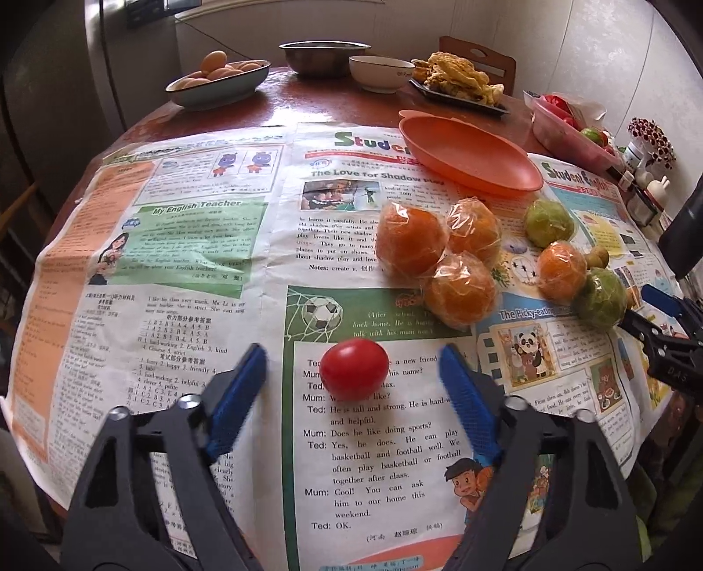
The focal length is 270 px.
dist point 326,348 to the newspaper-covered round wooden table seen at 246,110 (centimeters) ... 35.6
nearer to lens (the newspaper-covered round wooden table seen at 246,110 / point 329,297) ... point 329,297
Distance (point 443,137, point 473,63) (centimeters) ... 112.8
